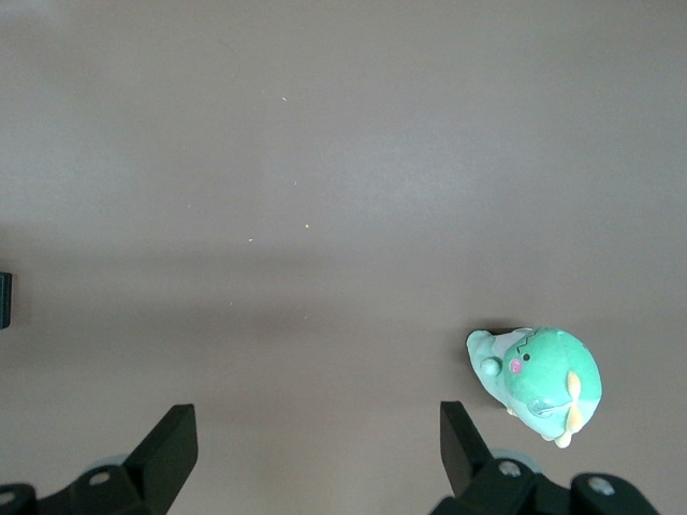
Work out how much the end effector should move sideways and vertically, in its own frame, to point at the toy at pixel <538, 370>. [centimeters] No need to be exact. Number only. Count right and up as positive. 22, -10
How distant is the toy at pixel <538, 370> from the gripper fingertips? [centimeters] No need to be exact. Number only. 37
